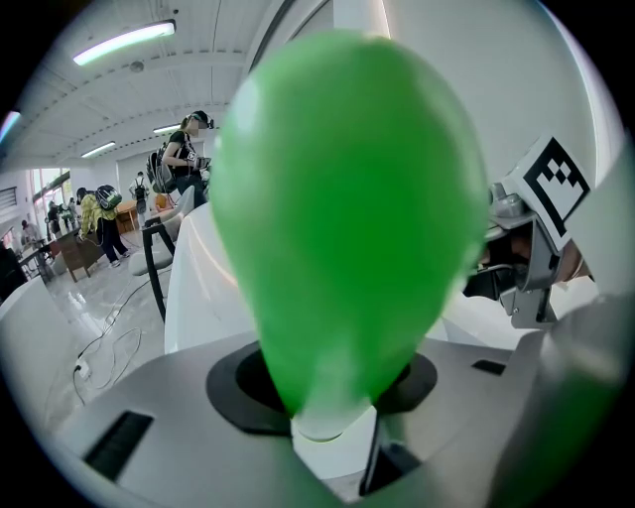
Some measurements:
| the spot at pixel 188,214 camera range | 25 inches. |
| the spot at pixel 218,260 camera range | 29 inches. |
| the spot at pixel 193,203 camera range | 30 inches. |
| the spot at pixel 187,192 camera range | 28 inches. |
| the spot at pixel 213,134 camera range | 132 inches. |
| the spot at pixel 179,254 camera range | 15 inches. |
